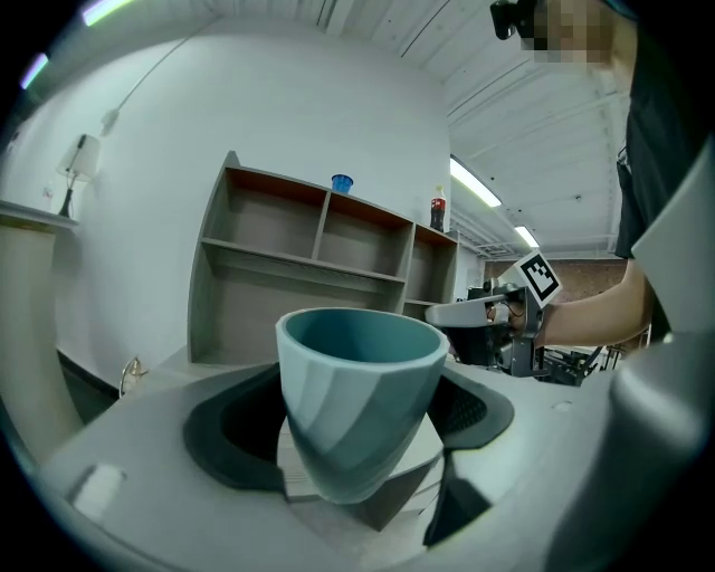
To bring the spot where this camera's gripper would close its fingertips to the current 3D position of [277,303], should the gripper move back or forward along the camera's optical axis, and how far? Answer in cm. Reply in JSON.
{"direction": "forward", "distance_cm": 42.2}

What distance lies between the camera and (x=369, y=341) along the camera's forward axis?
99 mm

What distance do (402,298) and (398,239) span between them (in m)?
0.233

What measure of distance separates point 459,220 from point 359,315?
3.992 metres

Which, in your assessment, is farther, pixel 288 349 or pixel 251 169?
pixel 251 169

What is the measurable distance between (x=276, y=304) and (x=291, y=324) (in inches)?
20.30

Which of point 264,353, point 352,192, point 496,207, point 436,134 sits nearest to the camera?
point 264,353

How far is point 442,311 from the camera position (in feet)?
0.656

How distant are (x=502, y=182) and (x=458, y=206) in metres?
1.036

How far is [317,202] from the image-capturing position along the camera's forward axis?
0.528 meters

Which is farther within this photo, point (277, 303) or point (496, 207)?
point (496, 207)

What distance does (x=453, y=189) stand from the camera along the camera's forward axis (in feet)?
7.955

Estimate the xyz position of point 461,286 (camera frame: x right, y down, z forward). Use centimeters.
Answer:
(306.7, 7.9, 449.6)

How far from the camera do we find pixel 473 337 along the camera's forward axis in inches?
8.10

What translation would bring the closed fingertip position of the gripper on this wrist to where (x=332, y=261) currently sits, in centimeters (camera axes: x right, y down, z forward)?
(-9.8, -13.2, 48.7)

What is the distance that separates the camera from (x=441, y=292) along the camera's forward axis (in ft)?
2.299

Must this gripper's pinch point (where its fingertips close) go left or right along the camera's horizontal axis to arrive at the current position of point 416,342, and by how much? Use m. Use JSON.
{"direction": "right", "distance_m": 0.024}

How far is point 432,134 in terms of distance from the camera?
77.1 cm

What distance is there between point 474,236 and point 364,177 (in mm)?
4519

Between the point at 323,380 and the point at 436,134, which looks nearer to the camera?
the point at 323,380

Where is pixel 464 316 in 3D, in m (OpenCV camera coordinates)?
(0.131, 0.040, 0.185)

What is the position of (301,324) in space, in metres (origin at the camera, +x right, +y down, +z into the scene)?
(-0.029, 0.021, 0.084)

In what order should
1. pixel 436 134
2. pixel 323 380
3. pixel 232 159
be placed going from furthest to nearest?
pixel 436 134 > pixel 232 159 > pixel 323 380

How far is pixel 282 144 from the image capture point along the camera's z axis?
0.504m

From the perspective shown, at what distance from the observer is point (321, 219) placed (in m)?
0.443

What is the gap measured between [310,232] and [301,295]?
0.717ft

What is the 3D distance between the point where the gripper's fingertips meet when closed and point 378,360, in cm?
1.3
